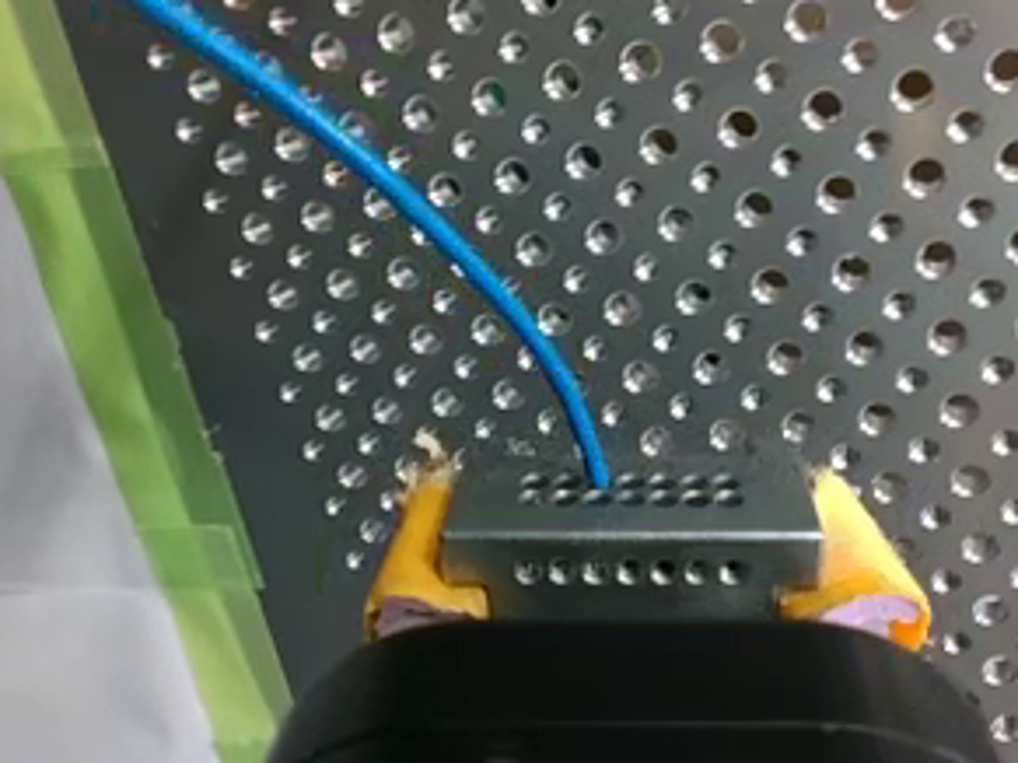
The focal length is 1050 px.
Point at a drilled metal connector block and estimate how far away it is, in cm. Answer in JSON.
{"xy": [683, 544], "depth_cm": 10.8}
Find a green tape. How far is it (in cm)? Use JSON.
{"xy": [40, 131], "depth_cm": 30.7}
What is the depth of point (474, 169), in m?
0.274
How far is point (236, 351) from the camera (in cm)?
32.0
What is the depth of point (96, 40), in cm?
28.9
